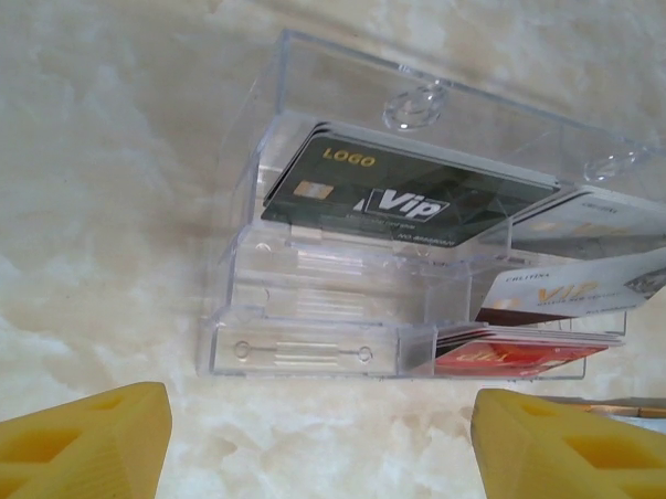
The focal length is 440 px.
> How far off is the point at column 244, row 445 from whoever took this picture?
Around 18.8cm.
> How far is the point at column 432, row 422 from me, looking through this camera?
Around 22.9cm.
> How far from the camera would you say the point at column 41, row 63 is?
Around 17.1cm.
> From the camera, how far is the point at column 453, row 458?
Around 23.2cm.
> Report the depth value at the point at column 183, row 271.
Around 18.6cm.
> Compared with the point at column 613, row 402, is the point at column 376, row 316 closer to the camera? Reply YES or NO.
YES.
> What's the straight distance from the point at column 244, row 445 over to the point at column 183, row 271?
Around 8.1cm.
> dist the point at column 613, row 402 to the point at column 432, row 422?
Around 14.3cm.
